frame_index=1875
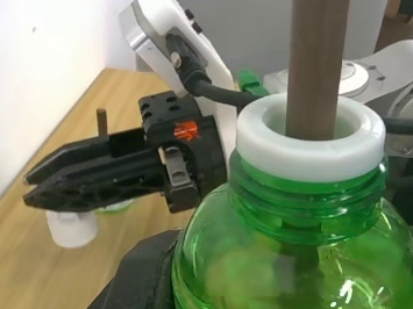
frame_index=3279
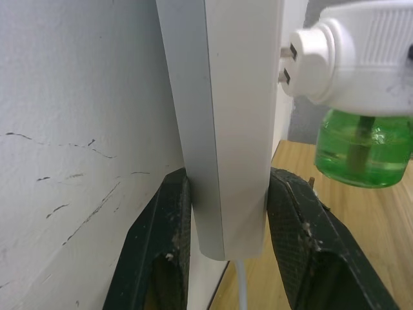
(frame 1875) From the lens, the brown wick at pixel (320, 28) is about 6cm away.
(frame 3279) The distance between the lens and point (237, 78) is 7cm.
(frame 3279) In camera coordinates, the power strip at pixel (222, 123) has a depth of 7cm.
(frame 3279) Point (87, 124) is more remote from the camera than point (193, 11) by 2cm.
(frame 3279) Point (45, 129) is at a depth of 7cm.
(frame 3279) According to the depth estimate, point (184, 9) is 6cm from the camera.
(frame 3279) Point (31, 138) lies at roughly 7cm from the camera.
